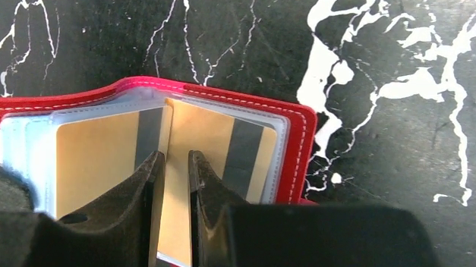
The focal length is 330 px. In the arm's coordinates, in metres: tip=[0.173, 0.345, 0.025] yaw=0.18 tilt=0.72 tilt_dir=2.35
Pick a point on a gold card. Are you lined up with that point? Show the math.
Gold card: pixel (173, 230)
Spot straight below the gripper: (176, 156)
Offset right in the picture: about -0.001 m
Offset up in the picture: about -0.037 m
Picture right, in the arm's axes = (cos(yaw), sin(yaw)) = (cos(0.18), sin(0.18)) = (0.984, 0.179)
Picture up, in the arm's axes = (-sin(yaw), cos(yaw)) = (-0.179, 0.984)
Move = offset right * picture right + offset up * picture up = -0.001 * (0.984, 0.179) + (-0.037) * (-0.179, 0.984) = (0.006, -0.037) m
New position = tip + move = (0.173, 0.345) + (0.006, -0.037) = (0.179, 0.308) m
Length of the move = sqrt(0.006^2 + (-0.037)^2) = 0.037 m
Lined up (within 0.02 m)? 0.037 >= 0.02, so no
